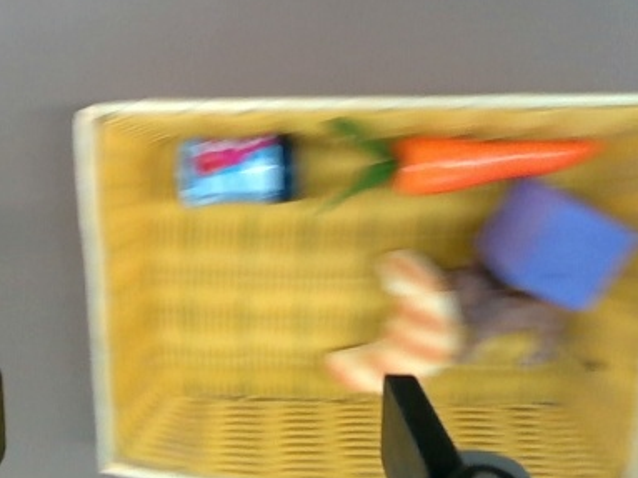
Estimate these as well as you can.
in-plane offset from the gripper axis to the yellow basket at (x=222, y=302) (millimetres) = left: 2; down: 93
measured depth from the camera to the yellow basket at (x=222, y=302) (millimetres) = 498
